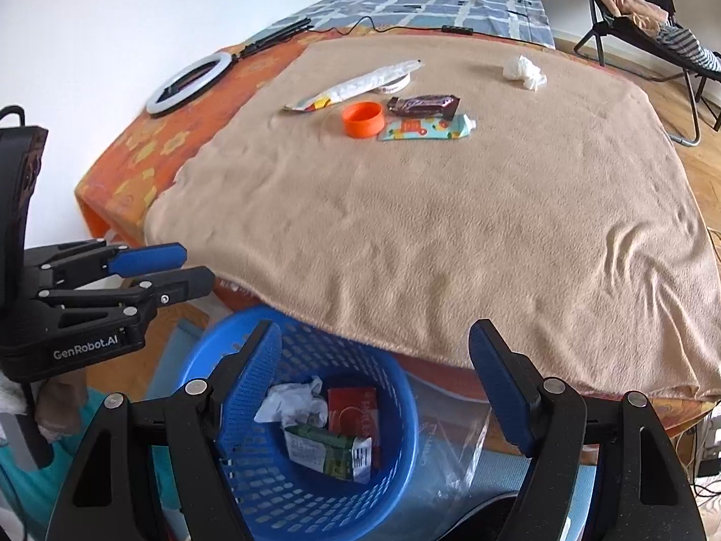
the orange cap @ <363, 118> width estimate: 4.6 centimeters
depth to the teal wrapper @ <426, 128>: 31.0 centimeters
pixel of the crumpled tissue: <524, 71>
